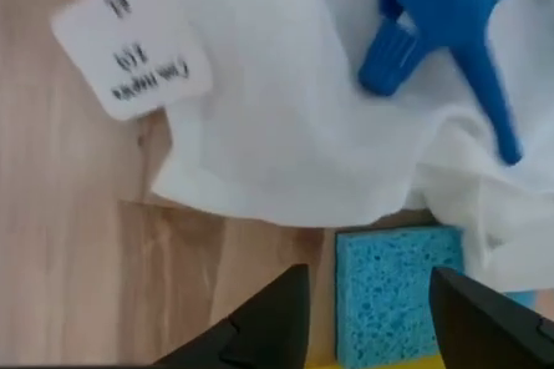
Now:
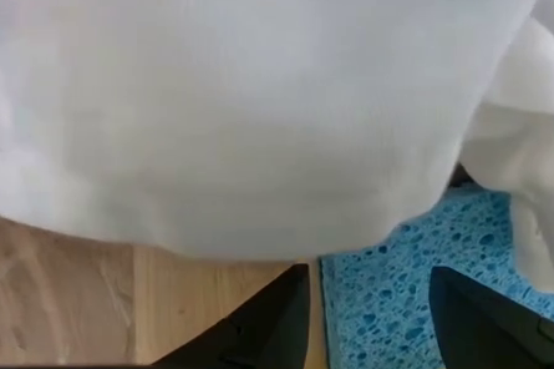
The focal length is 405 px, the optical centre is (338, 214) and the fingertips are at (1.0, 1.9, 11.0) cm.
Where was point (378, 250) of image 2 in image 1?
[374, 258]
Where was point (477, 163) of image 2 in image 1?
[437, 207]
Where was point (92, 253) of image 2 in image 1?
[198, 241]
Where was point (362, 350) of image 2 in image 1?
[361, 330]
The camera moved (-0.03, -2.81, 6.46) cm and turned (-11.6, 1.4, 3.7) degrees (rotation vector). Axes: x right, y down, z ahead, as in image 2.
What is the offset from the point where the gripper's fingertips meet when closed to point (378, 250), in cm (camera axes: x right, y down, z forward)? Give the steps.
Same point in image 1: (374, 258)
Lens distortion: small
Corrected for the turn = (374, 258) rotated by (11.6, -1.4, -3.7) degrees = (364, 174)
Parallax in y = 174 − 250 = -76 px
Pixels from centre = 174 − 214 = -40 px
Depth = (focal length × move down − pixels from centre × move ahead) / parallax = (405 × (-2.81) − (-40) × 6.46) / (-76) = (-1138.05 − (-258.4)) / (-76) = -879.65 / (-76) = 11.6 cm
Right of the camera = (x − centre x) × depth / focal length = (378 − 338) × 11.6 / 405 = 1.1 cm
Down from the camera = (y − centre y) × depth / focal length = (250 − 214) × 11.6 / 405 = 1.0 cm
From the fingertips = (right, down, depth) − fingertips = (1.1, 1.0, 11.6) − (1.0, 1.9, 11.0) = (0.1, -0.9, 0.6) cm
Between the fingers? maybe
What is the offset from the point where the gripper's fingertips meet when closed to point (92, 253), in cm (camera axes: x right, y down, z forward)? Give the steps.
Same point in image 1: (198, 241)
Lens distortion: small
Corrected for the turn = (198, 241) rotated by (11.6, -1.4, -3.7) degrees = (185, 168)
Parallax in x = 185 − 92 = 93 px
Pixels from centre = 185 − 338 = -153 px
Depth = (focal length × move right − pixels from centre × move ahead) / parallax = (405 × (-0.03) − (-153) × 6.46) / 93 = (-12.15 − (-988.38)) / 93 = 976.23 / 93 = 10.5 cm
Right of the camera = (x − centre x) × depth / focal length = (92 − 338) × 10.5 / 405 = -6.4 cm
Down from the camera = (y − centre y) × depth / focal length = (253 − 214) × 10.5 / 405 = 1.0 cm
From the fingertips = (right, down, depth) − fingertips = (-6.4, 1.0, 10.5) − (1.0, 1.9, 11.0) = (-7.4, -0.9, -0.5) cm
Between the fingers? no
